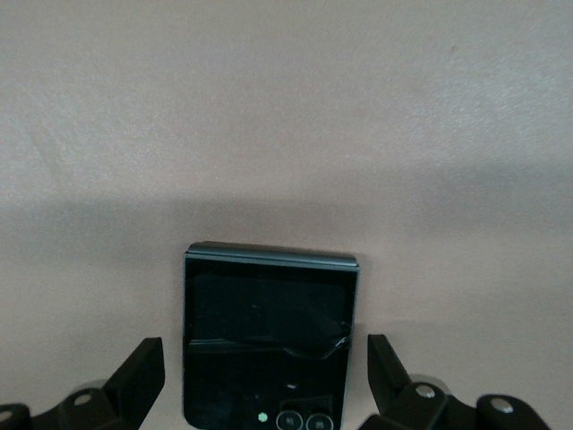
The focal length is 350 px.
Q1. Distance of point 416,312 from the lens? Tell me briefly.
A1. It's about 15.6 cm away.

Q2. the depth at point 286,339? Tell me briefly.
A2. Around 14.9 cm.

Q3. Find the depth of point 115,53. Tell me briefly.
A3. 14.7 cm, roughly.

